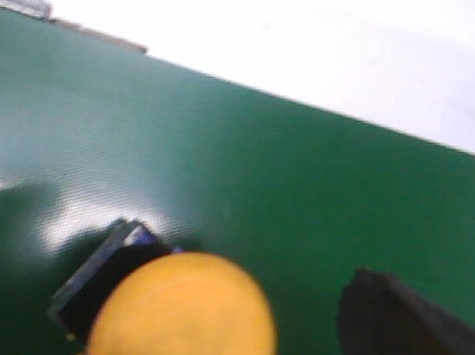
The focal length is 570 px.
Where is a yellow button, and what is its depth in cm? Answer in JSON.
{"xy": [180, 349], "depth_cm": 12.2}
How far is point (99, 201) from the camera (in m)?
0.181
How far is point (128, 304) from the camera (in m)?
0.123
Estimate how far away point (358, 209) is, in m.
0.202
